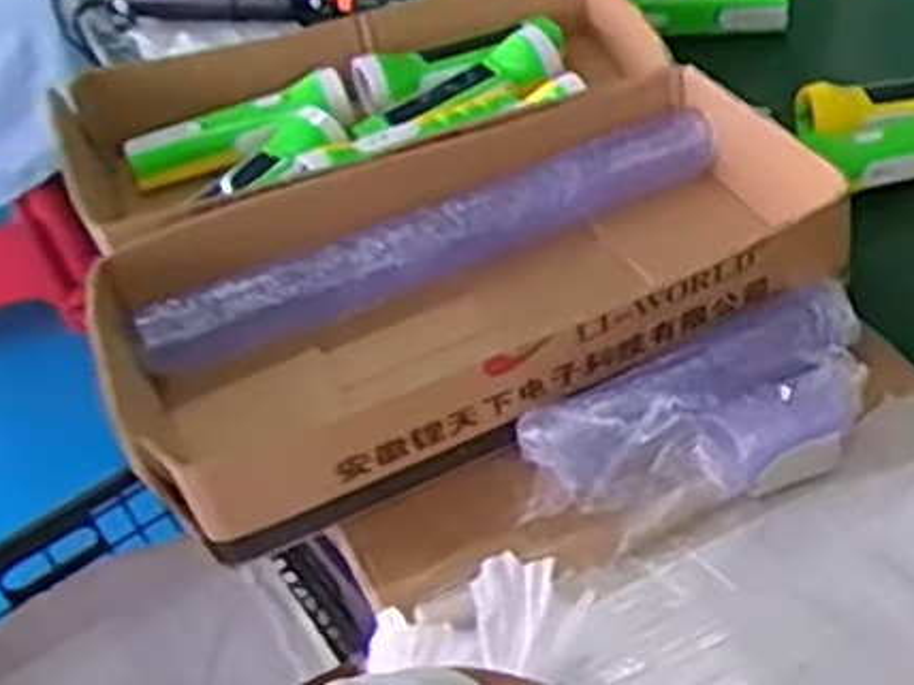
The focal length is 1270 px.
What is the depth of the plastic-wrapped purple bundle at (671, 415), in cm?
69.9
